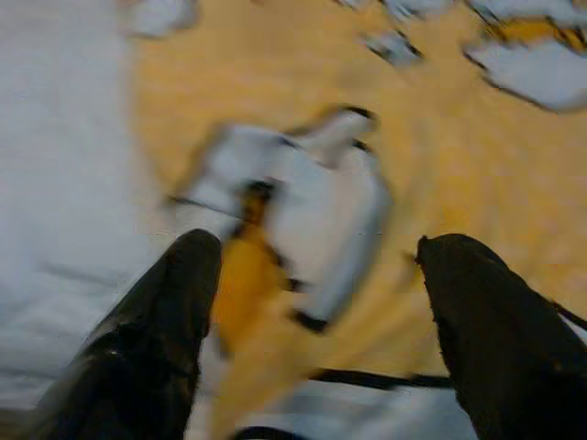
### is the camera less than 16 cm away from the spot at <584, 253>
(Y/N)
N

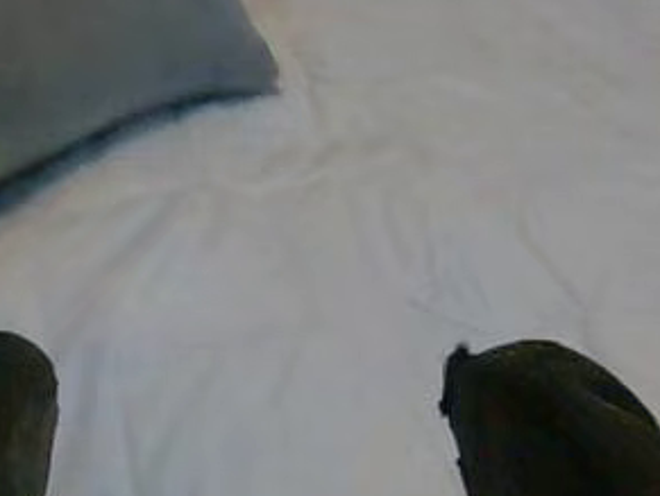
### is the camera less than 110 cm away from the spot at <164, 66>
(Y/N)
Y

